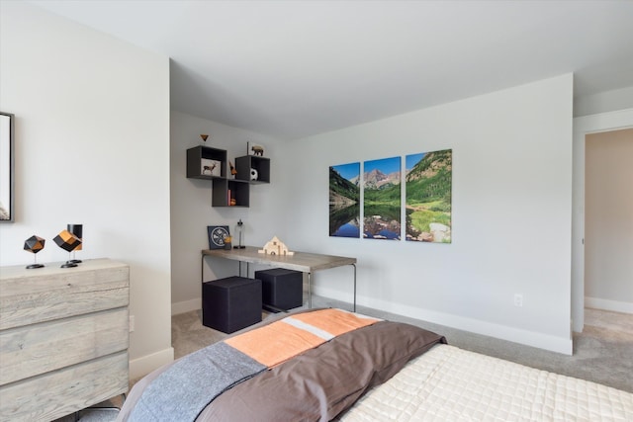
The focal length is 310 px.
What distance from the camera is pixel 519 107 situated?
289 centimetres

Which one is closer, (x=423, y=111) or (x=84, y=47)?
(x=84, y=47)

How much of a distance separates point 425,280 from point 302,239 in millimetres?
1977

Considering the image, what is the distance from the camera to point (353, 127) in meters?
4.16

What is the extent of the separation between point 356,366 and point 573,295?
3186 millimetres

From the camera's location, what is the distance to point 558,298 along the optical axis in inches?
106

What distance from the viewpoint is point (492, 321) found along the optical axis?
3.04m

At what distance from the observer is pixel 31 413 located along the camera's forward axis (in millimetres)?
1517

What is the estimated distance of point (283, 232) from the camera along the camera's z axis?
4.92 metres

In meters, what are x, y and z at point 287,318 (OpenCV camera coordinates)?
(-0.15, 0.57, 1.64)

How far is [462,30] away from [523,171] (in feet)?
5.05

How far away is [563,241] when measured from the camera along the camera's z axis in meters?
2.68

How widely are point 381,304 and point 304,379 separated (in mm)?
2957

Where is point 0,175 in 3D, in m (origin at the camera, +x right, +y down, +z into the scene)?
(-1.74, -0.20, 1.71)

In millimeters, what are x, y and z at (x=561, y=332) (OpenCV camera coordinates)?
(2123, 1055, 2682)

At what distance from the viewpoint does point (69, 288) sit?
1619 millimetres

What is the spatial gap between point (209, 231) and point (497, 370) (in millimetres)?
3432

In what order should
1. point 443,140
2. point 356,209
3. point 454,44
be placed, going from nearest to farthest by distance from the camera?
point 454,44 → point 443,140 → point 356,209

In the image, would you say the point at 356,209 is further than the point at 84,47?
Yes

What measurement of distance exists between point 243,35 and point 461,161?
2.42 m

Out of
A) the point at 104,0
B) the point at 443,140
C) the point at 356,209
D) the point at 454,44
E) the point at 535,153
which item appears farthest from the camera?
the point at 356,209

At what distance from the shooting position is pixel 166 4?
181 centimetres

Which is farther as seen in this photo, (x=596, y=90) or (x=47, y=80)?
(x=596, y=90)
